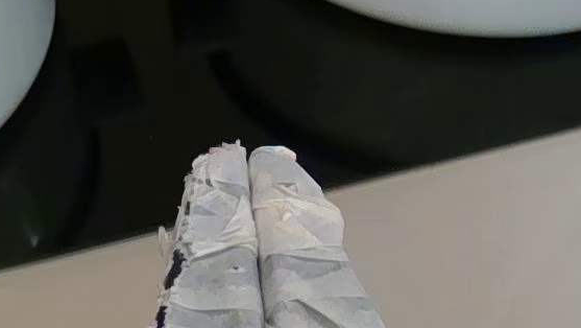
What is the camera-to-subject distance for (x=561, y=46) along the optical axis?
0.417 m

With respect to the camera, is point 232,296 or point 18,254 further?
point 18,254

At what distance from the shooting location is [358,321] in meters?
0.096

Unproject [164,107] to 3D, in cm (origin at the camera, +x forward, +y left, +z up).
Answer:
(36.3, 6.9, 3.0)

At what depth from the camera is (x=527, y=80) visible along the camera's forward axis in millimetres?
396

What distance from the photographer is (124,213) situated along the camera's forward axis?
31.7 cm

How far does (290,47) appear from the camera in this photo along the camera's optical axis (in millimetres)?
401

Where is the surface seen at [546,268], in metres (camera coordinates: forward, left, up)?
(0.319, -0.112, -0.048)

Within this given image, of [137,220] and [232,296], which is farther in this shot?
[137,220]

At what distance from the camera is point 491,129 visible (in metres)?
0.371

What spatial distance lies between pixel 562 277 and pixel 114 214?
0.672 ft

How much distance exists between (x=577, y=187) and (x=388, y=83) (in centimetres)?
10.8

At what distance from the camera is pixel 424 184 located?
0.344m

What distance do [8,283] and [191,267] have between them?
0.217m

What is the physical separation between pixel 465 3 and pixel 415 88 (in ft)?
0.167

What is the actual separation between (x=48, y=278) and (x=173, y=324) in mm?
221

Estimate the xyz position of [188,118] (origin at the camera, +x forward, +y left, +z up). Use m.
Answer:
(0.359, 0.055, 0.024)

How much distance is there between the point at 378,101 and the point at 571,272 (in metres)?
0.127

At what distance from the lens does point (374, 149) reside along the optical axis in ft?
1.166

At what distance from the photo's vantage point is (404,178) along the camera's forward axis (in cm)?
34.6
